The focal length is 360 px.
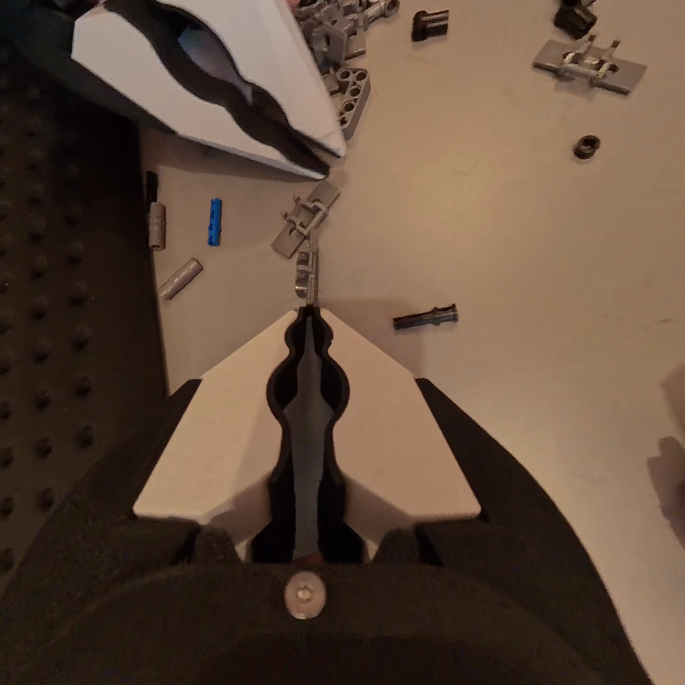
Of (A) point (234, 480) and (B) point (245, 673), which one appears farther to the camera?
(A) point (234, 480)

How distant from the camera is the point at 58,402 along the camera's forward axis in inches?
5.82

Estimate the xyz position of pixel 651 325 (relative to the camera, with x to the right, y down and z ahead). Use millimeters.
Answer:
(104, -6, 134)

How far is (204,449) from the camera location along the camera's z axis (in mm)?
72

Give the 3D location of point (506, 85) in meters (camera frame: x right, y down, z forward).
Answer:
(0.068, -0.108, 0.161)

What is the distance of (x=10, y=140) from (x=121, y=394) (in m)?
0.168

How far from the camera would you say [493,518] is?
66 millimetres

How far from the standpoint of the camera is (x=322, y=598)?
2.00 inches

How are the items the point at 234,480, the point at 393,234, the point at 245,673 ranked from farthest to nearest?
1. the point at 393,234
2. the point at 234,480
3. the point at 245,673

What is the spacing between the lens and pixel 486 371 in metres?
0.141

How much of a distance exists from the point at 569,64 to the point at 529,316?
0.328ft

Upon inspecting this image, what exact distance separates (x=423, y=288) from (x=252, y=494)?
11.1 cm

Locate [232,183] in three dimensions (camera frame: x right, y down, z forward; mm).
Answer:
(-57, -80, 179)

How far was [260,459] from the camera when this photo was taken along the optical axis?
72 mm

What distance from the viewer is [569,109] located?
15.4cm

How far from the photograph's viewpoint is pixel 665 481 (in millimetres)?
124

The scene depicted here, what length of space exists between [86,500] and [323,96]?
0.494 ft

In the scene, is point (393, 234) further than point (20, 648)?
Yes

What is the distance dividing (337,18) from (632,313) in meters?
0.179

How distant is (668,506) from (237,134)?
0.653 feet

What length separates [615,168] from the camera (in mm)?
147

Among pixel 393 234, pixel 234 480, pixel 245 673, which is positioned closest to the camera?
pixel 245 673
